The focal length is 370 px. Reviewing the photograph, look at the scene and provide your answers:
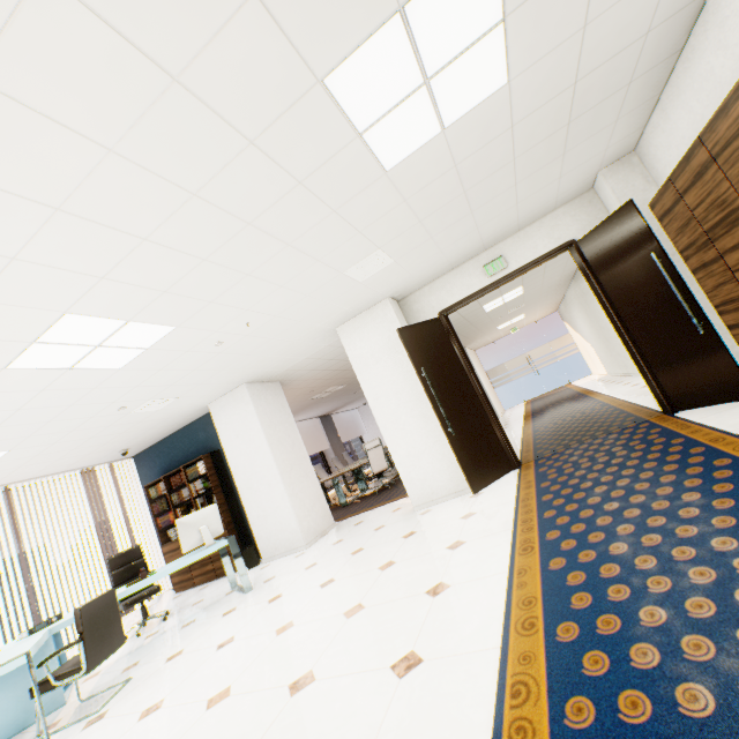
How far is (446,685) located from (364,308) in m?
4.54

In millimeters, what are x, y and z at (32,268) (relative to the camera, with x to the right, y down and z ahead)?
(-2121, -637, 2328)

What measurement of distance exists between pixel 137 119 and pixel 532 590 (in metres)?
3.26

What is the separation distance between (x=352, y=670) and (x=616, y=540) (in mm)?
1779

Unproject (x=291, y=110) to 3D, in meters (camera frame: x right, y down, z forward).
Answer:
(-0.43, -1.44, 2.05)

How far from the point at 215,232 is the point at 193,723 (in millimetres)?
3288

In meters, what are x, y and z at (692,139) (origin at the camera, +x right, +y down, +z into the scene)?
(2.94, -2.10, 3.37)

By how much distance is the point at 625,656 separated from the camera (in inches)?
57.4

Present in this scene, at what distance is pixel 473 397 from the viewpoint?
5340 millimetres

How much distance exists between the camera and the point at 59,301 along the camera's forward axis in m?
2.71

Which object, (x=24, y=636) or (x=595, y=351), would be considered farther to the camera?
(x=595, y=351)

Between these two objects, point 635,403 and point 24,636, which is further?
point 635,403

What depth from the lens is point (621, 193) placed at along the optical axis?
4379 mm

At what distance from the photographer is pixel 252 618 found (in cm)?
386

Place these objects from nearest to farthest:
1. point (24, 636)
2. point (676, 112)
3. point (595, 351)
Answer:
point (676, 112) < point (24, 636) < point (595, 351)

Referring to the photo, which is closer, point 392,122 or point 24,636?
point 392,122

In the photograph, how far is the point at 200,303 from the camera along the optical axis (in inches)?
139

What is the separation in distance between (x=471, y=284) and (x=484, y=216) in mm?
1261

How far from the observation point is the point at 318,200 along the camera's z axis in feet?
9.34

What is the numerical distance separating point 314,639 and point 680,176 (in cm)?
468

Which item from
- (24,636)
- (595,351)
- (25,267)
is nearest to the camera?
(25,267)

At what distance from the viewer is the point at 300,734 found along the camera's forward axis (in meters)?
1.83

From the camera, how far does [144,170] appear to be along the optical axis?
2023mm
